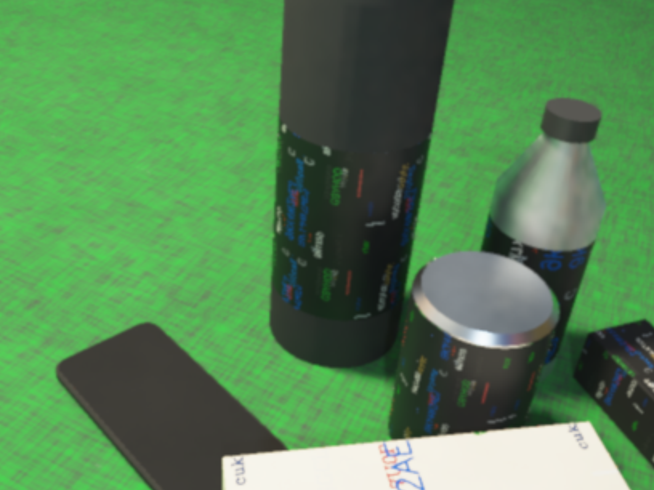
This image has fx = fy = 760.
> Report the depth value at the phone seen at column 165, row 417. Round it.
Around 17 inches.
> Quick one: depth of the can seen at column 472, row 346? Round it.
Around 14 inches.
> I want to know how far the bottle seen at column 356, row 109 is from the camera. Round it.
The depth is 15 inches.
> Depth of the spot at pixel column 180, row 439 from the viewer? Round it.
Around 17 inches.
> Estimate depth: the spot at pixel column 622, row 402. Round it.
18 inches, roughly.
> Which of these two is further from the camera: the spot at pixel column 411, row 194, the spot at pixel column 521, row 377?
The spot at pixel column 411, row 194 is further away.
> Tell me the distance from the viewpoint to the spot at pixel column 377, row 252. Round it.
Approximately 17 inches.
